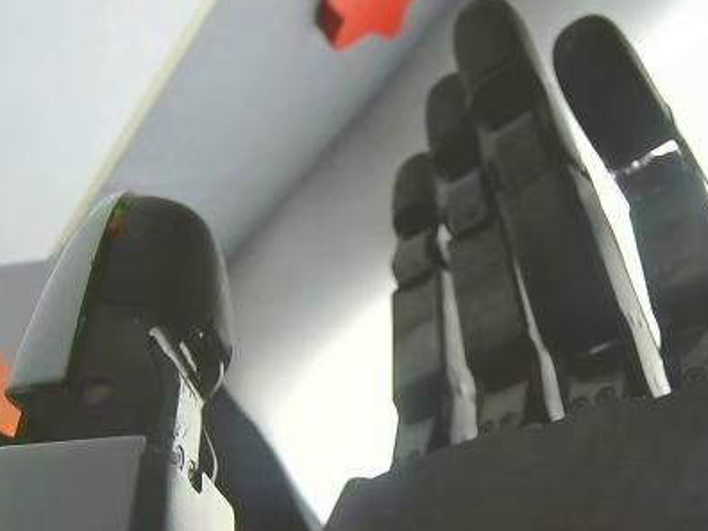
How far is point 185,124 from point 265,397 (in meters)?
0.283

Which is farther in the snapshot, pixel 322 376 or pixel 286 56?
pixel 322 376

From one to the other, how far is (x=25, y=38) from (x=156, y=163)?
0.113m

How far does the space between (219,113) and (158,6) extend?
0.086 m

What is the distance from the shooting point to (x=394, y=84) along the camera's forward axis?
1.364 feet

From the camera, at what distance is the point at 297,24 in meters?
0.314

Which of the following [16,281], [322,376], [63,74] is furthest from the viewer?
[322,376]

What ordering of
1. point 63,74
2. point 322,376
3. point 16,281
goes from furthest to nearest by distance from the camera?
1. point 322,376
2. point 16,281
3. point 63,74

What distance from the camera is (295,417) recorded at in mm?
527

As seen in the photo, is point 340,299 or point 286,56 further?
point 340,299

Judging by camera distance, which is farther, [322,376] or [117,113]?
[322,376]

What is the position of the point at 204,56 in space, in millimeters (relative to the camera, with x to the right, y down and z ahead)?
(-65, -94, 291)

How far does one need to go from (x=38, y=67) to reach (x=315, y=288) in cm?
27.4

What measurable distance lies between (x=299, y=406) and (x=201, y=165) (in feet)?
0.797

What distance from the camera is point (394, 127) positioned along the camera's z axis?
16.78 inches

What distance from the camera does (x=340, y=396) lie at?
1.639ft

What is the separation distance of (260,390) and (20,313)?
20.3cm

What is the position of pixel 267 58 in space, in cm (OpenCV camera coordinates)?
(-4.2, -10.5, 32.1)

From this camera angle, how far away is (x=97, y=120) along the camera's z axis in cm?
28.6

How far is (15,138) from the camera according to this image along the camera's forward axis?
0.265 m

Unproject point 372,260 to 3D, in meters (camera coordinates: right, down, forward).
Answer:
(0.015, -0.004, 0.458)

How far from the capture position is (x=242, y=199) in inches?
17.12

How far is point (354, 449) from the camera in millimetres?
506
